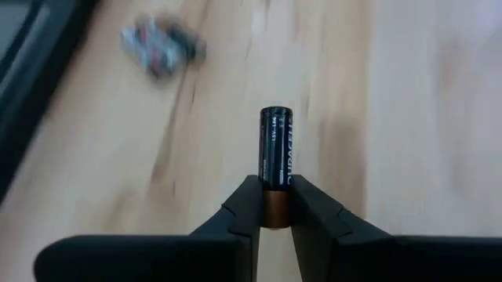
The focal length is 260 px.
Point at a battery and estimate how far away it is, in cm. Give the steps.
Location: (276, 116)
Edges: (274, 189), (277, 106)
Size in pixels = √((277 − 274)² + (189 − 106)²) = 83 px
Physical size ≈ 3.3 cm
Distance from the camera = focal length × physical size ÷ size in pixels = 260 × 3.3 ÷ 83 = 10.3 cm
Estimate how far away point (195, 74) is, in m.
0.185
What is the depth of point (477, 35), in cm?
17.5
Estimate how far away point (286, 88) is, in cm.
17.4
